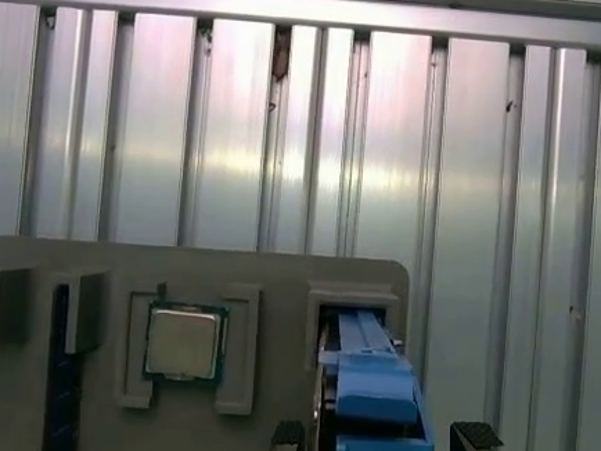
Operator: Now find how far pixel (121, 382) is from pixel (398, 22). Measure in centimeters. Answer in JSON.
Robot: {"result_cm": 22.2}
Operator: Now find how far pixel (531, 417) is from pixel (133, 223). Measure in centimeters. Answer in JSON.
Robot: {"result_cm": 22.3}
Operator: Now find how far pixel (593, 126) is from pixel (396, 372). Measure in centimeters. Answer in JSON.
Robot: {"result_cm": 21.5}
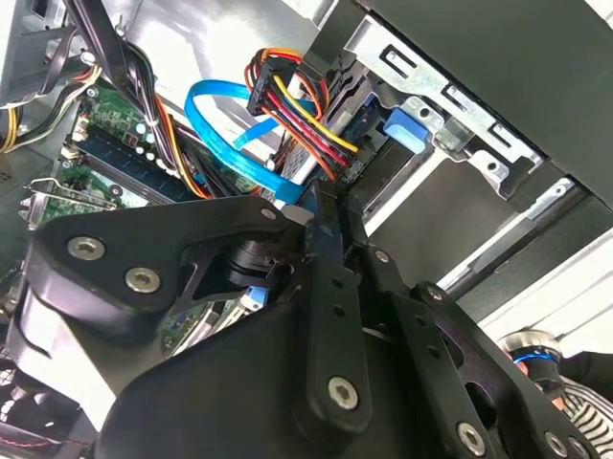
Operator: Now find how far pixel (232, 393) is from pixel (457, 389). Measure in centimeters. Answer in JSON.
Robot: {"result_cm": 4.7}
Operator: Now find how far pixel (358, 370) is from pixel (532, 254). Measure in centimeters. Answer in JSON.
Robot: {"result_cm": 11.5}
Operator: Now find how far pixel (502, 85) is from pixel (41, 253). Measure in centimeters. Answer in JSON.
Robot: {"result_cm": 13.0}
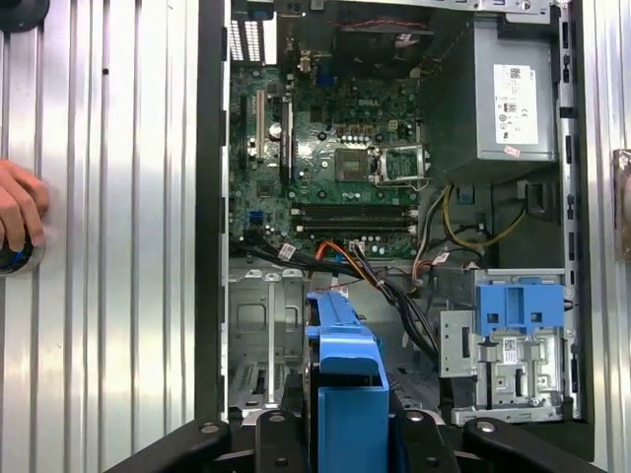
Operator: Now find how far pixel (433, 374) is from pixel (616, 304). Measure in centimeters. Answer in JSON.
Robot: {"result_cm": 30.5}
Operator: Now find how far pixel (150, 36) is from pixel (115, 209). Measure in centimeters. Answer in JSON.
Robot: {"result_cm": 23.1}
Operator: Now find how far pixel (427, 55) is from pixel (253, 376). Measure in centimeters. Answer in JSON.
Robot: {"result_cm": 40.6}
